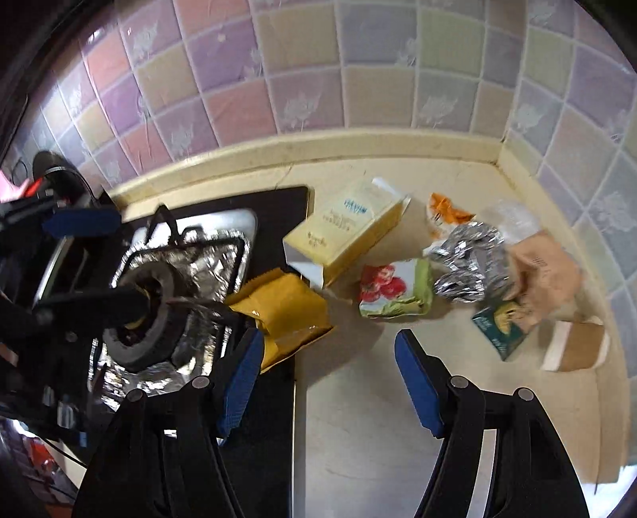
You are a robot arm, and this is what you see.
[request] distance from camera to point x=206, y=86? Tell me briefly.
[reply] I'd estimate 238 mm.
[request] How much deeper does point x=501, y=171 sit in the image than point x=449, y=334? Tell me briefly.
[reply] My estimate is 113 mm.
[request] What's the distance from my viewpoint to point x=466, y=252? Tell me briefly.
[reply] About 178 mm.
[request] How much distance separates the camera from point x=490, y=367? Tell me briefly.
[reply] Point x=490, y=367 sits about 163 mm away.
[request] What distance is point x=349, y=387 from the camera at? Tell me briefly.
[reply] Maybe 175 mm.
[request] Camera distance of point x=244, y=461? Tell me briefly.
[reply] Close to 141 mm.
